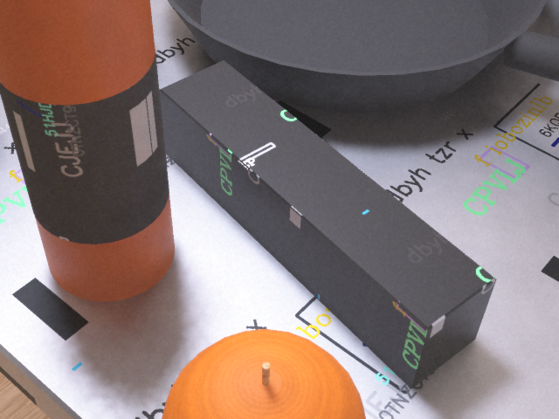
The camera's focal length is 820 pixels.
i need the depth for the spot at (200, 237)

~40 cm.

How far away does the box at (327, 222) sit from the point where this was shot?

~35 cm.

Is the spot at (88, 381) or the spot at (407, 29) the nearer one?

The spot at (88, 381).

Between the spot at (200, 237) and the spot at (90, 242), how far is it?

~7 cm.

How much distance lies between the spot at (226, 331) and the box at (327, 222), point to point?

~7 cm.

